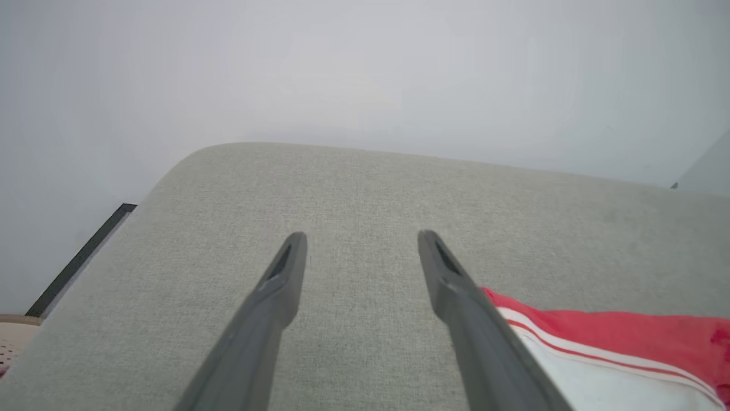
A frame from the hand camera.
Which of the surface at (552, 319) or the surface at (282, 69) is the shorter distance from the camera?
The surface at (552, 319).
Is the surface at (361, 260) or the surface at (535, 212) the nearer one?
The surface at (361, 260).
What is the depth value of the surface at (432, 335), in m? A rough figure will do.
0.21 m.
The surface at (234, 221) is how far from the camera, in m? A rough figure will do.
0.29 m.
Measure the surface at (600, 315) to the surface at (234, 221), straight line. In m, please. A rough figure will do.
0.35 m.
